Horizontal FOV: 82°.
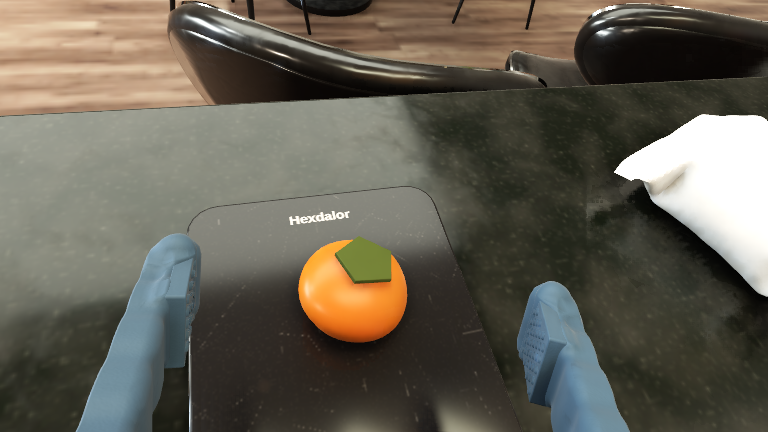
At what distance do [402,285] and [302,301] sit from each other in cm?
5.4

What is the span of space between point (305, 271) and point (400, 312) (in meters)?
0.055

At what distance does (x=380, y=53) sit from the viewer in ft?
6.631

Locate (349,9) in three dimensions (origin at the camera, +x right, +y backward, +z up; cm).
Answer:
(-16.6, -212.9, 99.5)

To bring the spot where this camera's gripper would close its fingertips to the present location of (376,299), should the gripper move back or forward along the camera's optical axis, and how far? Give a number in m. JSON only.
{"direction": "forward", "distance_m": 0.050}

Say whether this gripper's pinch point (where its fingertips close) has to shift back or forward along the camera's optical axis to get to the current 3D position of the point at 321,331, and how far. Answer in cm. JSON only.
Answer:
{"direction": "forward", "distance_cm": 8.1}

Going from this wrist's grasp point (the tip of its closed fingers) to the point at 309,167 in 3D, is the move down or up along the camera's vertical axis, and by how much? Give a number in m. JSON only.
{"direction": "up", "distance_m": 0.069}

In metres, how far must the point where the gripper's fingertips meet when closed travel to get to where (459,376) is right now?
0.111

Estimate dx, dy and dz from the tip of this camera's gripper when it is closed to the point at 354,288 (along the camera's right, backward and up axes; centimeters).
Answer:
(-0.8, -4.9, -0.6)

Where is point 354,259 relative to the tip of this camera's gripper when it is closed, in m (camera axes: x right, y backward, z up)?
(-0.009, -0.056, 0.008)

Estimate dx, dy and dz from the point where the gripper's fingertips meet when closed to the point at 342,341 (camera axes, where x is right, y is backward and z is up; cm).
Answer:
(-1.7, -8.0, -4.1)

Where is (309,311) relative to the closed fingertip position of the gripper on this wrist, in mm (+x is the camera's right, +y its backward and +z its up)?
(-31, -50, -18)

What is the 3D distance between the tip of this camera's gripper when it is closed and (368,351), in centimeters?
9.2

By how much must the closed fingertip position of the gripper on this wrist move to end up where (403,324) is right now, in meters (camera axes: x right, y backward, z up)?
(0.018, -0.091, -0.035)

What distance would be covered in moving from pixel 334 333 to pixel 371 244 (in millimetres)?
51

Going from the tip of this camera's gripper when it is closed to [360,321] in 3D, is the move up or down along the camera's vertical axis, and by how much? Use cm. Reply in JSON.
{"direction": "down", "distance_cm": 2.2}

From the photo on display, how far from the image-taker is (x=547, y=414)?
266mm

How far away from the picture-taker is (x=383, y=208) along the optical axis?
312 mm

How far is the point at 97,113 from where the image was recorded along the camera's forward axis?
13.57 inches

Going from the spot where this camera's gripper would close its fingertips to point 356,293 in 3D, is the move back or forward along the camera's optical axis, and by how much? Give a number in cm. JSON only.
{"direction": "forward", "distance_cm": 4.8}
